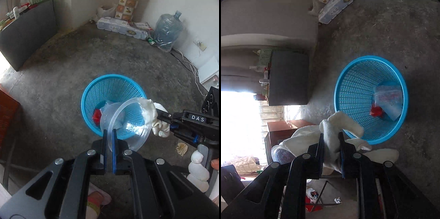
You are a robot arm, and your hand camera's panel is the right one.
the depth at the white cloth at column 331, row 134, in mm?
About 108 millimetres.

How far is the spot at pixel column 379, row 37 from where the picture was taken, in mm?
It's about 390 millimetres away.

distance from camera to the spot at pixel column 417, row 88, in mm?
Its depth is about 291 millimetres.

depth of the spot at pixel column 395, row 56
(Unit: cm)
It's roughly 34.9 centimetres from the lens.

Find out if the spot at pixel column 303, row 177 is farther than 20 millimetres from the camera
yes

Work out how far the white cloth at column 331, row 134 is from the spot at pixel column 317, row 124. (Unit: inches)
I'd say 31.9 inches.

